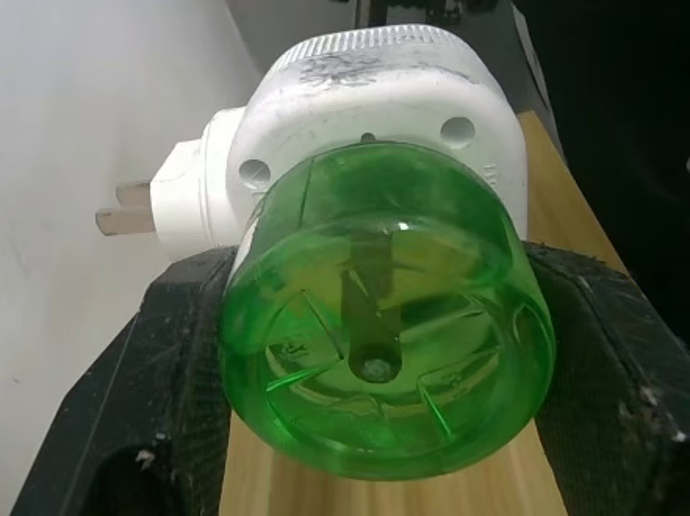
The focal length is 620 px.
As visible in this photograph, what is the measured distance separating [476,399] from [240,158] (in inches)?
2.12

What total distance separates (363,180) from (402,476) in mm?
40

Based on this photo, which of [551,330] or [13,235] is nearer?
[551,330]

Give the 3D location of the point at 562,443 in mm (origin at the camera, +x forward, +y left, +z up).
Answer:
(79, -27, -23)

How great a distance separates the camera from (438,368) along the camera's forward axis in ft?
0.264

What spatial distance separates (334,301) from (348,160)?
0.077ft

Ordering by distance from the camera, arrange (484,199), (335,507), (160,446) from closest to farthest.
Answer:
(160,446) → (484,199) → (335,507)

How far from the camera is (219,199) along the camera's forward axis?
0.397ft

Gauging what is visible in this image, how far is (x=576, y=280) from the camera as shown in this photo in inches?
3.02

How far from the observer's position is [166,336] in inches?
2.75

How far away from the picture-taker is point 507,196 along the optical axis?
107mm

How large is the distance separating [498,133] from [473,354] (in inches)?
1.55

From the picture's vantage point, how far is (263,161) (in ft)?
0.337

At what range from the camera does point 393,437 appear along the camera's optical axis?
0.278 feet

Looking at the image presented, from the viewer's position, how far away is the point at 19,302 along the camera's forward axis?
353 millimetres

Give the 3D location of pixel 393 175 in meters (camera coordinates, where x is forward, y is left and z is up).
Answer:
(0.082, -0.006, 0.011)

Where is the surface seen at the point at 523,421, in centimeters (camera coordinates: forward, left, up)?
(8.1, -2.2, -2.0)

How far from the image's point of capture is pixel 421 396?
0.083 meters

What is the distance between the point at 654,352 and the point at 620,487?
0.57 inches

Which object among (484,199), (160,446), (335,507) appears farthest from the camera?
(335,507)

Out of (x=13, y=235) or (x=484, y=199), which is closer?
(x=484, y=199)

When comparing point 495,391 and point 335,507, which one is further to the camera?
point 335,507
